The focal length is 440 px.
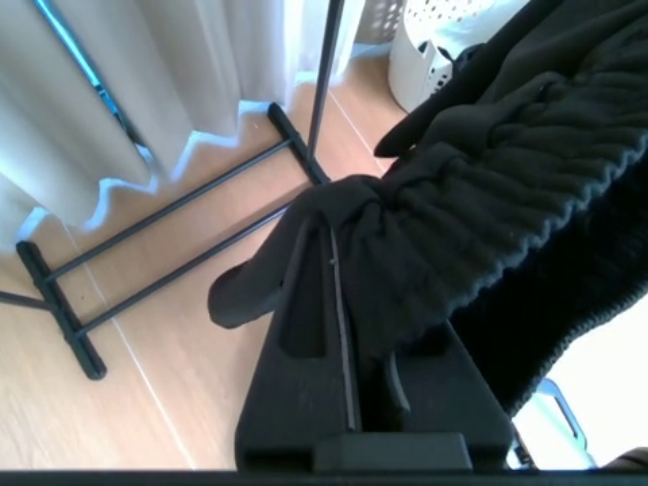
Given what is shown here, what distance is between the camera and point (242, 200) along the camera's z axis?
4.039 ft

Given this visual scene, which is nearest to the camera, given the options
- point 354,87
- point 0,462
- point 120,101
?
point 120,101

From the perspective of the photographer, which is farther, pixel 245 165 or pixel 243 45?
pixel 245 165

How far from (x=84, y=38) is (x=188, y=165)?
22.78 inches

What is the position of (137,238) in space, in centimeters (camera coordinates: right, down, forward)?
(-50.4, -1.3, 118.3)

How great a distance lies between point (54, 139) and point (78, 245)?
338mm

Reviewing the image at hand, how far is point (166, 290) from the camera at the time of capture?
115.5 cm

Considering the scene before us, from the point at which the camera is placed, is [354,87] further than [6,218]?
Yes

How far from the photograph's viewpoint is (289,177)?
1260 mm

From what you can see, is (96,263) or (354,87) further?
(354,87)

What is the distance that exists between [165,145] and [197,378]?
59.1 cm

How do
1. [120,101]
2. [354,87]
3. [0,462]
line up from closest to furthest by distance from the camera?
1. [120,101]
2. [0,462]
3. [354,87]

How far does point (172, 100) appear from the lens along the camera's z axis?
1020 mm

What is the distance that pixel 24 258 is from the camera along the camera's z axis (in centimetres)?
112.0

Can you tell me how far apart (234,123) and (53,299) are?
0.65m

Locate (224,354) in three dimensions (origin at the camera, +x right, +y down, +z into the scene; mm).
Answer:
(-254, 285, 1130)

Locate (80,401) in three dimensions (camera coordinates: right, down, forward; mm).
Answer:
(-600, 391, 1072)

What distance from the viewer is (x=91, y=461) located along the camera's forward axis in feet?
3.41

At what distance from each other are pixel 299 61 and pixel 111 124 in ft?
1.89

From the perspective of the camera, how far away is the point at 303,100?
4.358 feet

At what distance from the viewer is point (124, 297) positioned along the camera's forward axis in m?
1.14

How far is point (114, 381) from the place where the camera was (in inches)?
42.96

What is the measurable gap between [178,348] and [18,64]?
2.341 feet
